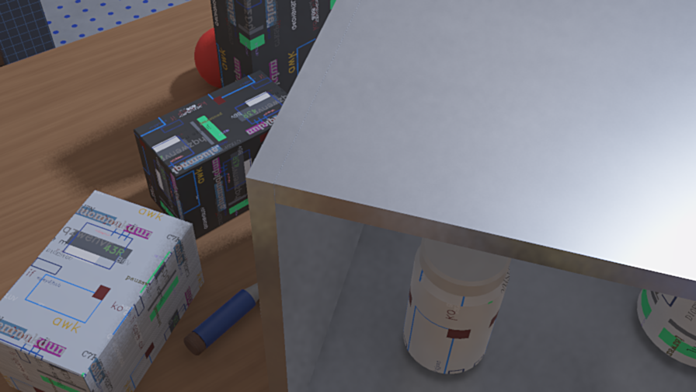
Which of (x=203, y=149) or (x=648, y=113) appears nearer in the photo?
(x=648, y=113)

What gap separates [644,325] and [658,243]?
0.911 feet

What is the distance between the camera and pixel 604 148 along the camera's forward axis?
1.060ft

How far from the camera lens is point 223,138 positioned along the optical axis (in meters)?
0.570

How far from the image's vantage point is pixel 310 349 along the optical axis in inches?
19.04

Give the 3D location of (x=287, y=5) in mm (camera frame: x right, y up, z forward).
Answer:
(-49, 157, 607)

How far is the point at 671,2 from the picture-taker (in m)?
0.400

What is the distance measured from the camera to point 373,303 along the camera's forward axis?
1.822 ft

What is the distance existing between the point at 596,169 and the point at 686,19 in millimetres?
132

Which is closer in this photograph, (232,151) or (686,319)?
(686,319)

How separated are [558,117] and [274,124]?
0.420 ft

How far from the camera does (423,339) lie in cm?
49.3

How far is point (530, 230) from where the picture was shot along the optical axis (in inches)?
11.46

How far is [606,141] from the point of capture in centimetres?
32.6

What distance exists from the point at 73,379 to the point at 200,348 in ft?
0.321

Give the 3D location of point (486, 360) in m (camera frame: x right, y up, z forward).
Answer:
(0.099, -0.117, 0.526)

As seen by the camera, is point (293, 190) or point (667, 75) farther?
point (667, 75)
